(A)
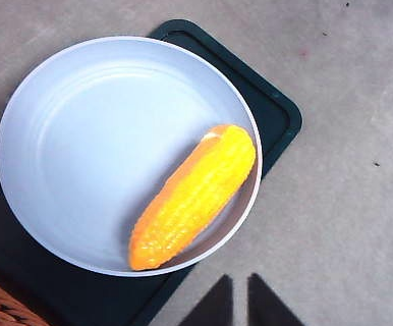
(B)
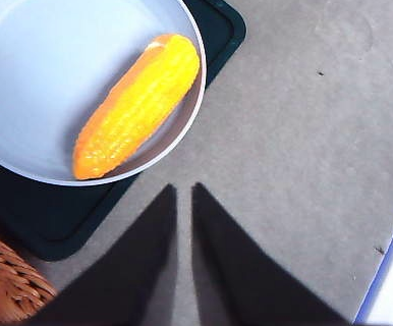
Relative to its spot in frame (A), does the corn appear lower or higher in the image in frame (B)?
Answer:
Higher
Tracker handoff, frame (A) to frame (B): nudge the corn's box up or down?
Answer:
Up
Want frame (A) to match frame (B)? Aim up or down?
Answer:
Down
